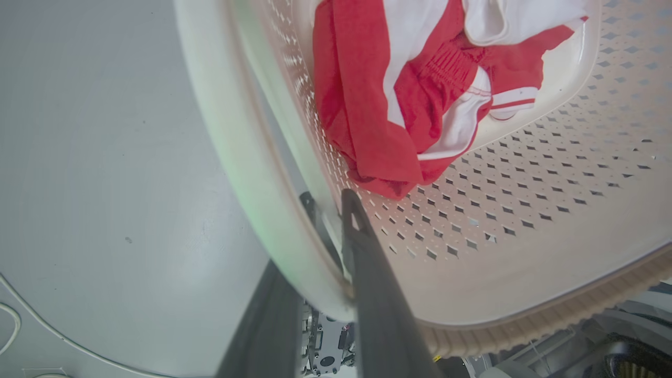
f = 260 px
Q: Is the spot at pixel 119,85 farther from the camera than the spot at pixel 129,219, or is it the other way around?
A: the spot at pixel 129,219
Q: 200 mm — is the spot at pixel 60,129 closer than that to the camera?
A: no
Q: Estimate the camera's range to the spot at pixel 151,339. Give it in millimeters.
A: 441 mm
Q: what is distance of the spot at pixel 70,182 to the camera
Give it in millimeters.
A: 405 mm
Q: What distance separates the spot at pixel 205,211 from the camera (millimeters)?
A: 414 mm
Q: Depth estimate for the spot at pixel 132,346, please. Give it in millimeters.
A: 443 mm
